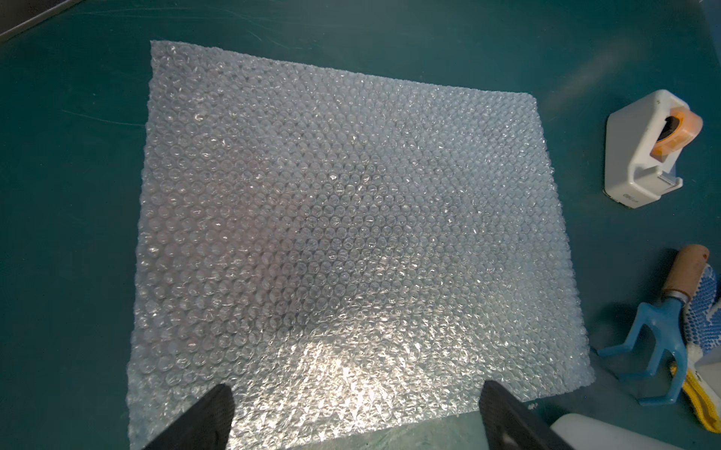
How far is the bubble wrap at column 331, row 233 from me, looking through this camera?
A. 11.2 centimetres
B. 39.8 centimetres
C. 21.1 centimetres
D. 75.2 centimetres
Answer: C. 21.1 centimetres
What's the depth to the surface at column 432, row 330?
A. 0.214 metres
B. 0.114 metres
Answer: A. 0.214 metres
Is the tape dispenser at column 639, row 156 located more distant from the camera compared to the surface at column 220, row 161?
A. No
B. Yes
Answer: B. Yes
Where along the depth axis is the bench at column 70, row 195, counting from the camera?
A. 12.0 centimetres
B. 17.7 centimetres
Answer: B. 17.7 centimetres
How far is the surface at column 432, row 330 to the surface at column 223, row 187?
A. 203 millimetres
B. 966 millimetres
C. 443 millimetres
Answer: A. 203 millimetres
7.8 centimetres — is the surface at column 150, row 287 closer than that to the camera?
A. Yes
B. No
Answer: B. No
